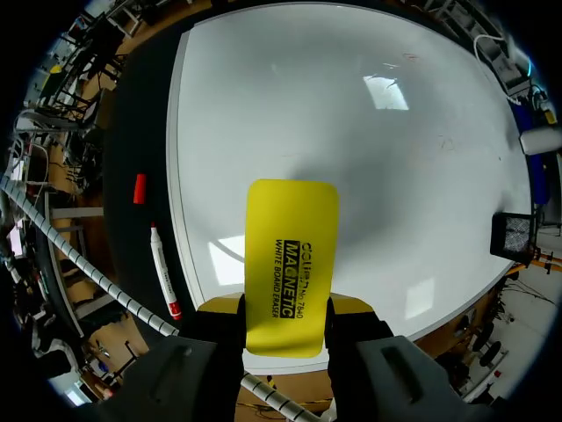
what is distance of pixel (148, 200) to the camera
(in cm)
Its depth is about 18.6 cm.
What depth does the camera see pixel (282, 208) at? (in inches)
Around 3.5 in.
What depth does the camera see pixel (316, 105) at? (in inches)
Around 6.7 in.
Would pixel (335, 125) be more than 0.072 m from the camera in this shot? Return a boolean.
true
